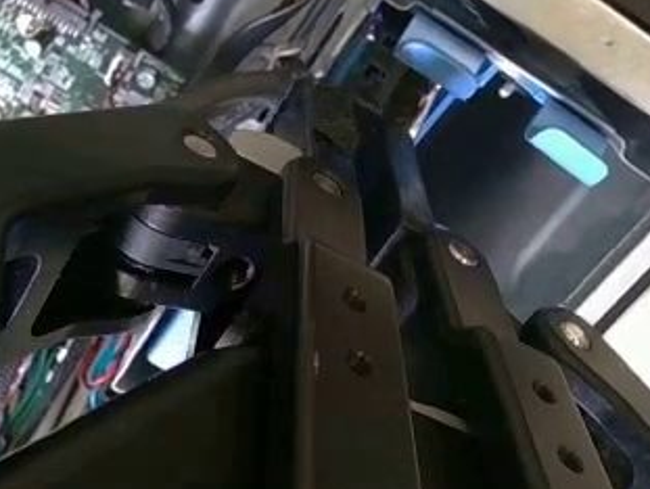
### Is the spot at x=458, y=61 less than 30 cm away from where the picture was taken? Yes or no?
Yes

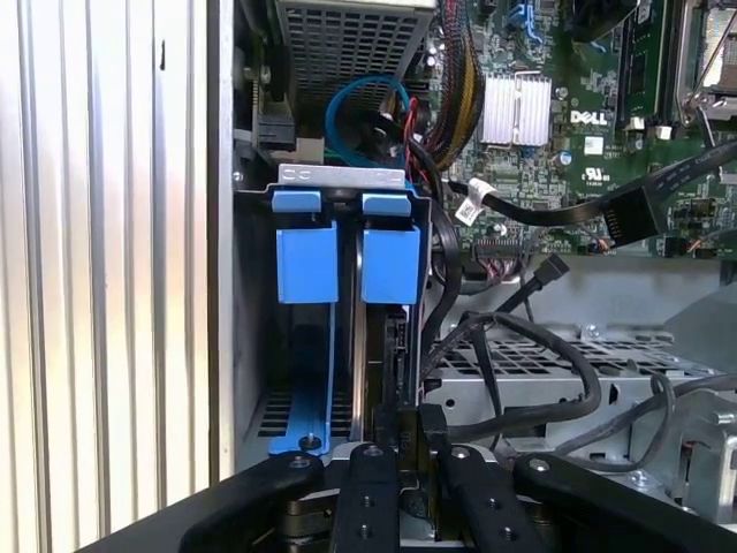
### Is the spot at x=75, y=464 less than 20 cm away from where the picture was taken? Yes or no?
No

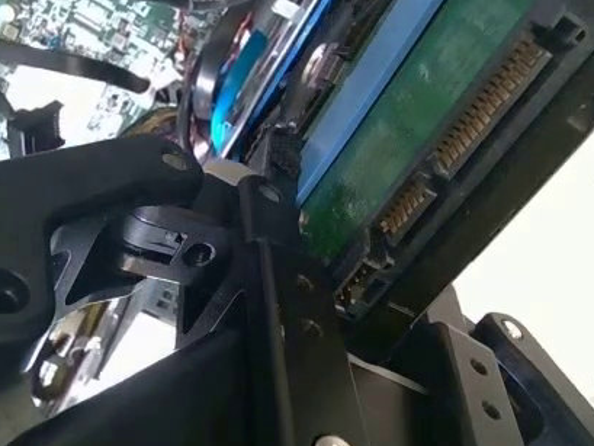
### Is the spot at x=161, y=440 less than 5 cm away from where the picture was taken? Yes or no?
No

